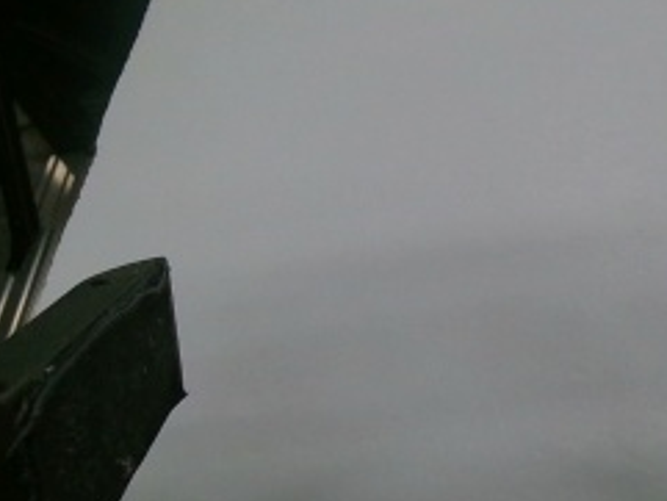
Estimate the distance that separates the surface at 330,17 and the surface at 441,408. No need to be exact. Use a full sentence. A string stretched from the surface at 330,17 to the surface at 441,408 would measure 171 mm.
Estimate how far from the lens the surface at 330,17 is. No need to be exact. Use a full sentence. From where the picture was taken, the surface at 330,17 is about 244 mm away.
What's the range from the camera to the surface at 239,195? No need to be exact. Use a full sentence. The range from the camera to the surface at 239,195 is 194 mm.
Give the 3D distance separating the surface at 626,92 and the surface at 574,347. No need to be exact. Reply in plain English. Straight-line distance, the surface at 626,92 to the surface at 574,347: 91 mm.
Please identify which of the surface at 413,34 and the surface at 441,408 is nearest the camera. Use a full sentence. In this photo, of the surface at 413,34 and the surface at 441,408, the one closer to the camera is the surface at 441,408.
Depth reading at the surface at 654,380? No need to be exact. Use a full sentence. Relative to the camera, the surface at 654,380 sits at a depth of 125 mm.
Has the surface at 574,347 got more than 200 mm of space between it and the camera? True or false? false
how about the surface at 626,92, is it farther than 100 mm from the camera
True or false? true
